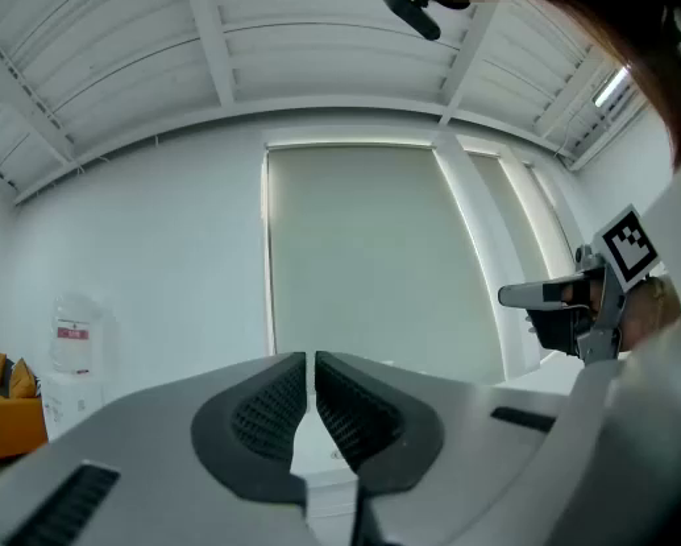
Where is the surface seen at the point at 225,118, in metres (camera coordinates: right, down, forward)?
(-1.007, -1.416, 1.314)

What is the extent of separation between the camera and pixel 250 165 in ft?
3.954

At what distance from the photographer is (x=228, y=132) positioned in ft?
4.180

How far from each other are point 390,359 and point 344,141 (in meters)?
1.754

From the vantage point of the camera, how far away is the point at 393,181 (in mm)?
1565

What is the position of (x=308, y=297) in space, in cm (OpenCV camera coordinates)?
(-19.0, 15.0, 119.9)

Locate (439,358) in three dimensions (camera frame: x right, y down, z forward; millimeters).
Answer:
(655, 558, 1231)

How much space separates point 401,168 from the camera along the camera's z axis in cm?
162.9

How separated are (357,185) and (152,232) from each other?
1.559 m

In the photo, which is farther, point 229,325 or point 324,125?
point 324,125

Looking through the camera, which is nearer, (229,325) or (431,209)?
(229,325)

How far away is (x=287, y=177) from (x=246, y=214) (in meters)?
0.532

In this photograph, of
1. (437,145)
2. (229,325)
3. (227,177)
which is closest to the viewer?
(229,325)

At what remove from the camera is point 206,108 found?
1059 mm

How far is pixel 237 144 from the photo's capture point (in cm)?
124.8

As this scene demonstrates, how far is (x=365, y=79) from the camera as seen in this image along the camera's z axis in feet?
4.209

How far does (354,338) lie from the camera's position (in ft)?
3.871

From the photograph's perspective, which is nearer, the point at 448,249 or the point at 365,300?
the point at 365,300

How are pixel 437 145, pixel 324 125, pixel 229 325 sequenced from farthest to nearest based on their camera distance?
pixel 437 145
pixel 324 125
pixel 229 325

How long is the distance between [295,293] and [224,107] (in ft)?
5.110

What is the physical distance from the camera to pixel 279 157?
146.2 cm

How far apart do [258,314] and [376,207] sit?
1107mm

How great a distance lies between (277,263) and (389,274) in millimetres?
737
